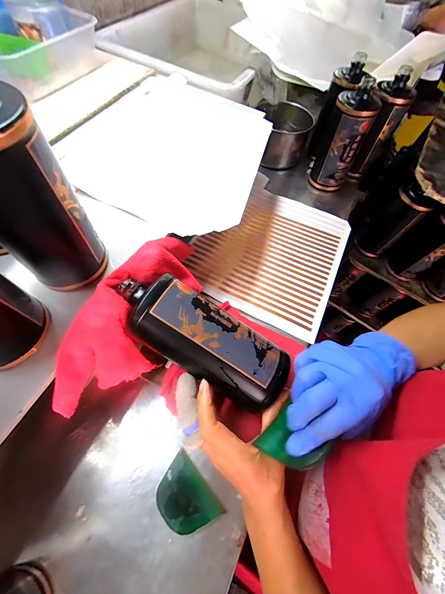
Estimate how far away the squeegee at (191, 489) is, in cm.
29.3
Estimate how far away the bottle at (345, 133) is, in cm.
52.8
